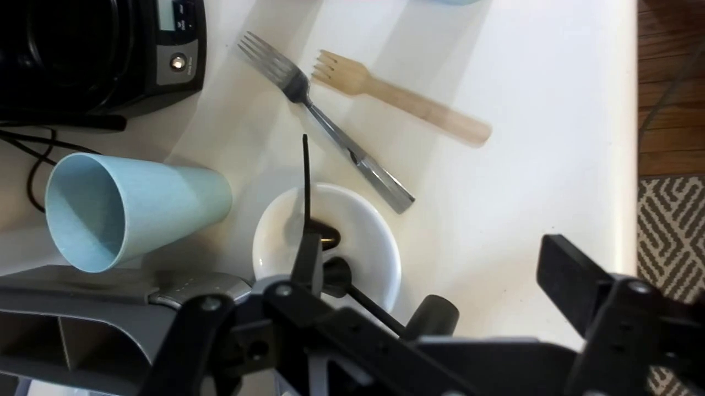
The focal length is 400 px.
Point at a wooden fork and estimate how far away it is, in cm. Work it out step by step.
Location: (341, 73)
Edge pixels: (317, 64), (490, 132)
Apparent span = √((490 − 317)² + (132 − 64)²) = 186 px
Real span ≈ 15.4 cm
Distance = focal length × real span / apparent span = 400 × 15.4 / 186 = 33.1 cm
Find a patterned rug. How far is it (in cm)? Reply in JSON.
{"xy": [672, 196], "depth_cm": 104.1}
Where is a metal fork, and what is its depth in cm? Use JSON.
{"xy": [272, 65], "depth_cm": 36.1}
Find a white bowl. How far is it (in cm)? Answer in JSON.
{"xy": [341, 208], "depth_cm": 33.0}
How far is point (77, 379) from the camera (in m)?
0.277
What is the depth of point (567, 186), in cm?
28.0
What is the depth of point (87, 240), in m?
0.324
